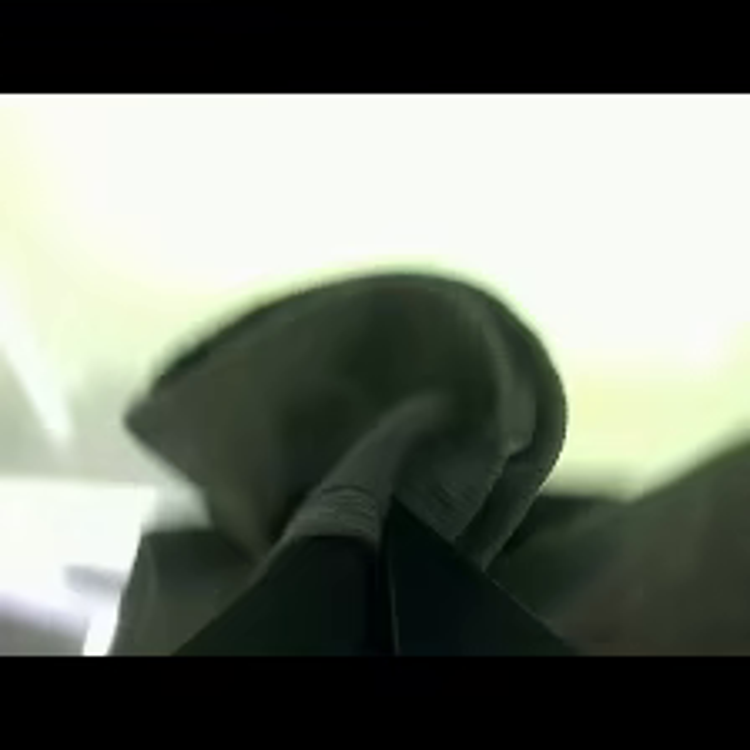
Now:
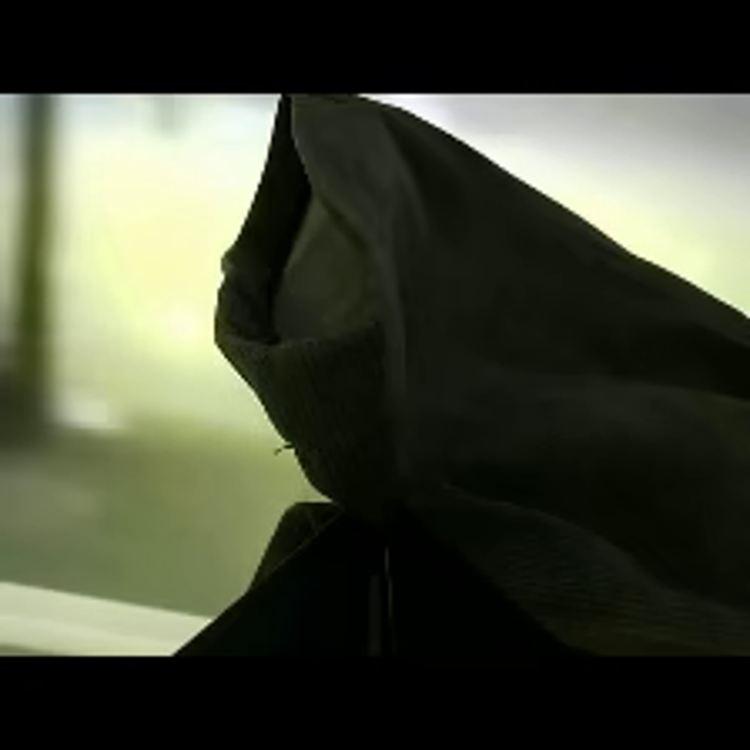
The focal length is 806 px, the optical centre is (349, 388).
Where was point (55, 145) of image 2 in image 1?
out of view
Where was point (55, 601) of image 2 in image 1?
out of view
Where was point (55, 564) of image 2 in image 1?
out of view
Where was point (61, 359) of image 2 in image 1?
out of view
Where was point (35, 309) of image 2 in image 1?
out of view
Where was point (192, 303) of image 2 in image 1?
[15, 297]
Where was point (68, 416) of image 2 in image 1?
out of view
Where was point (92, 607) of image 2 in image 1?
out of view
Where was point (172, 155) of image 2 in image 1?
out of view
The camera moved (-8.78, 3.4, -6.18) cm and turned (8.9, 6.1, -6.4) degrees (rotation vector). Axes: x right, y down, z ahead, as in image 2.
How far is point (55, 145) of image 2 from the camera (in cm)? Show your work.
Same point in image 1: out of view, so can't triangulate
Estimated depth: about 35.3 cm
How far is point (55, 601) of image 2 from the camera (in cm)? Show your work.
Same point in image 1: out of view, so can't triangulate
Estimated depth: about 37.0 cm
